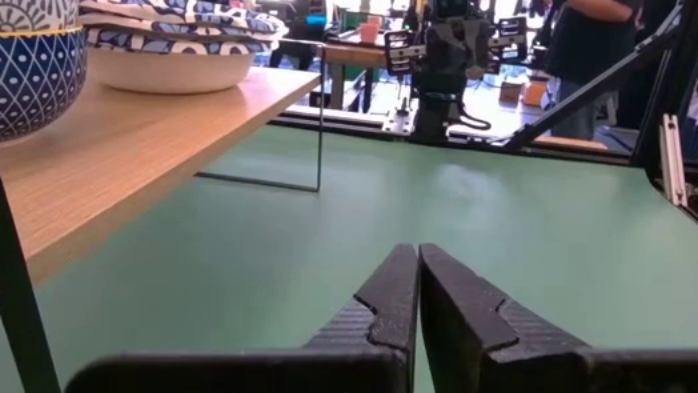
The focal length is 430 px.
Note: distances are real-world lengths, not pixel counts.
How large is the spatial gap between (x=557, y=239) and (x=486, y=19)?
308 mm

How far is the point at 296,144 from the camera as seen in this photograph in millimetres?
750

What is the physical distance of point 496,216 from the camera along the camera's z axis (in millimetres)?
545

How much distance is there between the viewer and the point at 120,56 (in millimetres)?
330

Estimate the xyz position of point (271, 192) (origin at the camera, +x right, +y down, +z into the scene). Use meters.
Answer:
(-0.101, -0.005, 0.574)

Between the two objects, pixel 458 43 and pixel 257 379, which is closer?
pixel 257 379

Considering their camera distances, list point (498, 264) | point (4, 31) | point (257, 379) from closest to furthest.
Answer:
point (257, 379) < point (4, 31) < point (498, 264)

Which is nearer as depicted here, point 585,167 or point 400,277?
point 400,277

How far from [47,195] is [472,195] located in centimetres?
50.9

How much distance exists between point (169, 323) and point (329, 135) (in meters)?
0.514

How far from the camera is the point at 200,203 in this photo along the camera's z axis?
0.535 m

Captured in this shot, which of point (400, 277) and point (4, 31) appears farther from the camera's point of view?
point (4, 31)

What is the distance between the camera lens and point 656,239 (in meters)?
0.513

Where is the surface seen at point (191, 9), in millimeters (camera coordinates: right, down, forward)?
(-120, -143, 334)

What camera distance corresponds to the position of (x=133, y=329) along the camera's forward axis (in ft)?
1.103

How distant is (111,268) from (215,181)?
207 millimetres

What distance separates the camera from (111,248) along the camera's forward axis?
0.436 m

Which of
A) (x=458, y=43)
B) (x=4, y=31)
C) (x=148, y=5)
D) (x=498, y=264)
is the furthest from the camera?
(x=458, y=43)

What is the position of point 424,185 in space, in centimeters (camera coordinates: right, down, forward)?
(11.0, -1.6, 62.1)

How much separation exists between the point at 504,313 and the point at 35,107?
24.9 cm

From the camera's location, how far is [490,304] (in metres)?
0.071

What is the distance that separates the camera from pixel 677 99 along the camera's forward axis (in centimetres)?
68.5

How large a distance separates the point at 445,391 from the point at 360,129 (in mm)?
751
